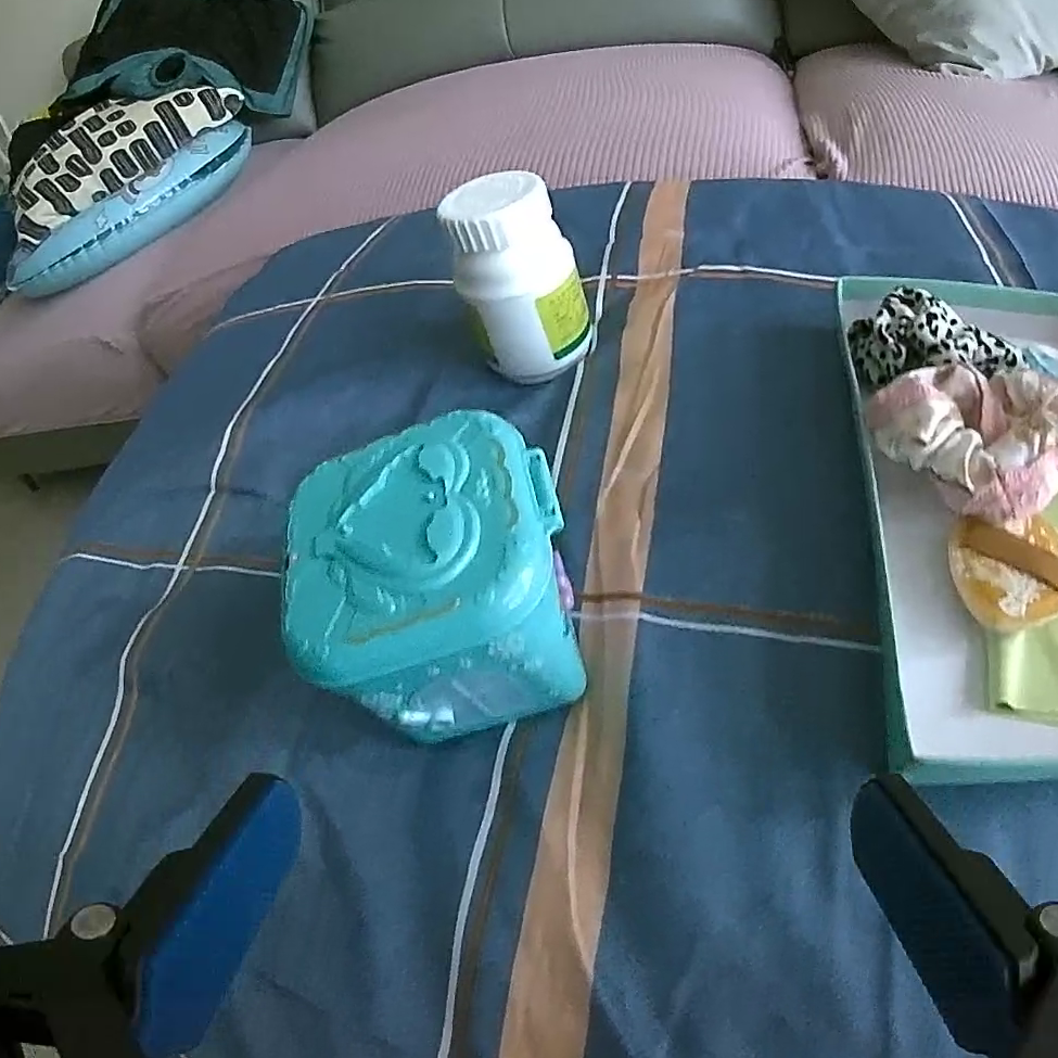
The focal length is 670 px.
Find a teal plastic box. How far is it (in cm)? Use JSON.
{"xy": [425, 572], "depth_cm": 16.9}
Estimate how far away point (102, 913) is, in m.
0.06
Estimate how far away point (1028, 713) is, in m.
0.19
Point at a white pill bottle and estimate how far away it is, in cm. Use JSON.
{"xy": [513, 282], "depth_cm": 27.6}
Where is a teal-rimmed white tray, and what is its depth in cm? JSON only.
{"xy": [891, 603], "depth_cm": 19.1}
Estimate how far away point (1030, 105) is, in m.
0.42
